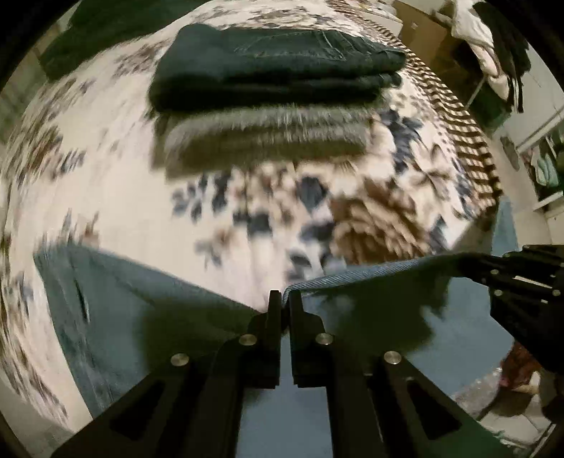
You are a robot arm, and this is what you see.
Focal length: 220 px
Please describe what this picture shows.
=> Black gripper jaws hold a blue-grey piece of fabric above a floral-patterned surface, on which a dark folded textile rests atop a greyish-green folded one.
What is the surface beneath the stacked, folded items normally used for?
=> It appears to be a bed, which is normally used for sleeping or resting.
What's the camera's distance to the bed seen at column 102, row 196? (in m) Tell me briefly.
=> Estimated at 0.306 meters.
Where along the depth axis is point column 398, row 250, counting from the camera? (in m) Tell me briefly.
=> Depth: 0.290 meters.
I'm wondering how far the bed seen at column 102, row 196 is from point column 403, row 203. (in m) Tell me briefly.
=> ~0.531 meters
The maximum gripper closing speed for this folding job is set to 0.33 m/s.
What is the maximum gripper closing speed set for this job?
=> The maximum gripper closing speed is set to 0.33 m/s.
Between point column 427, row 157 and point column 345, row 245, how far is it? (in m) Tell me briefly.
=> approx 0.261 meters
